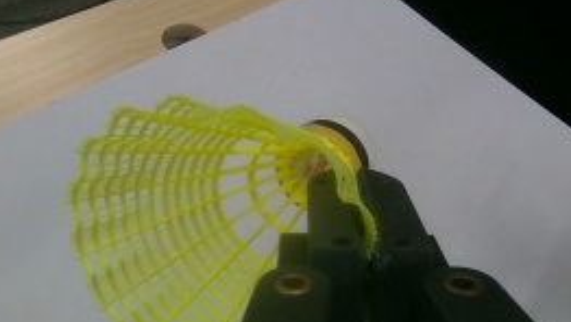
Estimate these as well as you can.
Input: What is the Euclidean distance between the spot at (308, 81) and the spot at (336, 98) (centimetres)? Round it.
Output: 3 cm
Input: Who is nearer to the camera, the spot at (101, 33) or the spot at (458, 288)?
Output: The spot at (458, 288)
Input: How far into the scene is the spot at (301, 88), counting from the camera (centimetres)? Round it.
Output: 46 cm
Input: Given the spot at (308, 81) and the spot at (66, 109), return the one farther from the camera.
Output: The spot at (308, 81)
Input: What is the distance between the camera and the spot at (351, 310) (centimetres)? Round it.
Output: 8 cm
